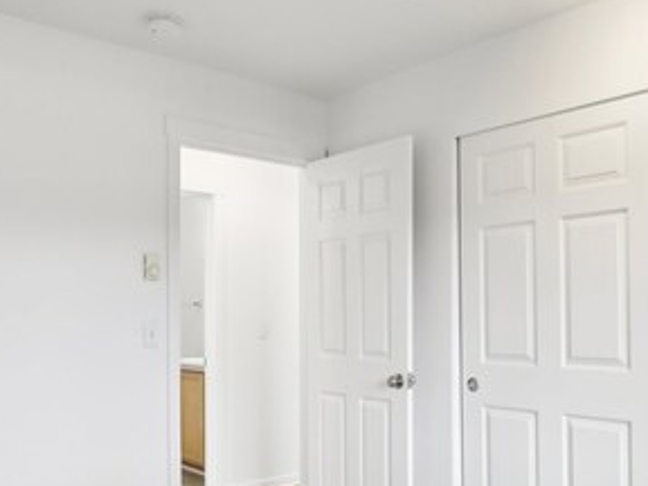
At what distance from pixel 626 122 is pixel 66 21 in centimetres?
225

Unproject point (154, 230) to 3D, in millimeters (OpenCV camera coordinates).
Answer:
(-756, -39, 3231)

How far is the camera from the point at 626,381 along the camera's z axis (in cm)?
233

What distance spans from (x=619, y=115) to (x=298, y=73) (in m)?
1.62

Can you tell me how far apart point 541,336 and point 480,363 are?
1.14 feet

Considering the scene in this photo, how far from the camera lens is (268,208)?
4.96m

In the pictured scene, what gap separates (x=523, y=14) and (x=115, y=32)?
1.69 metres

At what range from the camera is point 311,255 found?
3.70 metres

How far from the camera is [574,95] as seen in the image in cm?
261

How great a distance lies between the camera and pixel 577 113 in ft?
8.55

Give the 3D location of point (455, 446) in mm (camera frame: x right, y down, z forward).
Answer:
(606, 931, 2950)

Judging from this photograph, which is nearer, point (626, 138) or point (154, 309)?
point (626, 138)

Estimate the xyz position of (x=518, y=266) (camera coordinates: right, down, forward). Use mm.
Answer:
(825, 103, 2771)

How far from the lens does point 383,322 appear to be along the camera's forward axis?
322 centimetres

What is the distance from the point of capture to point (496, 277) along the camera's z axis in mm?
2866

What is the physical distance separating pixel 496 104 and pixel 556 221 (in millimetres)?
602

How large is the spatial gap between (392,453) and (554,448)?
831 mm

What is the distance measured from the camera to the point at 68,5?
2.85 m

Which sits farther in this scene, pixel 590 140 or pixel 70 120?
pixel 70 120

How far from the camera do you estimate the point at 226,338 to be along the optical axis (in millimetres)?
4709
